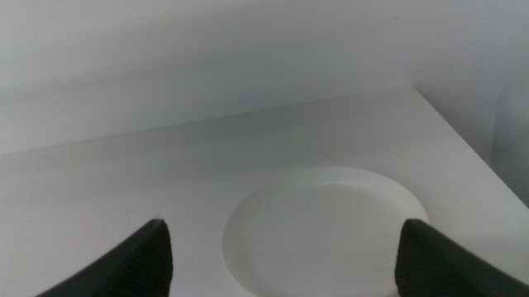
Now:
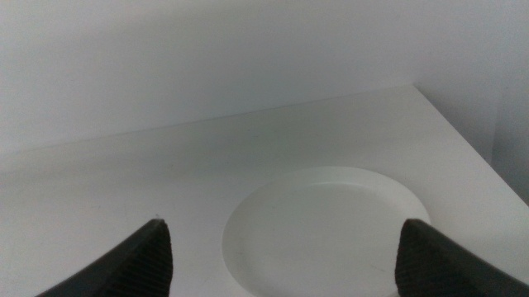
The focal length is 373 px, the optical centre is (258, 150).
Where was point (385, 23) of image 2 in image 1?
[385, 24]
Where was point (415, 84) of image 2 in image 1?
[414, 85]
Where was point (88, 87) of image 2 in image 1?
[87, 87]
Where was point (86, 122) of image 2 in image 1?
[85, 122]
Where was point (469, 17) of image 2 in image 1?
[469, 18]
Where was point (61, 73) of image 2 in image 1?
[61, 72]
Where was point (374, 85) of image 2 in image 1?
[373, 85]
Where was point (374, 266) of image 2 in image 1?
[374, 266]
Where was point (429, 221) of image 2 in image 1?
[429, 221]
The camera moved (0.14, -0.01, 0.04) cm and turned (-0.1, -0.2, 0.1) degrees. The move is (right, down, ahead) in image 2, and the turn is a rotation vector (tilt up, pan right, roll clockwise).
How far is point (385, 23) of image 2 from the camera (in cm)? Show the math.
Same point in image 1: (385, 24)
Lens distortion: small
Corrected for the turn = (385, 24) rotated by (0.1, 0.2, -0.1) degrees = (386, 23)
Parallax in x = 386 - 385 = 1 px, too small to triangulate
Depth by eye ≈ 56.8 cm
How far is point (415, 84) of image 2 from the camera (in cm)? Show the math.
Same point in image 1: (414, 85)
Lens distortion: small
Corrected for the turn = (414, 85) rotated by (0.1, 0.2, -0.1) degrees = (415, 84)
Parallax in x = 415 - 415 = 0 px, too small to triangulate
Depth by eye ≈ 61.6 cm
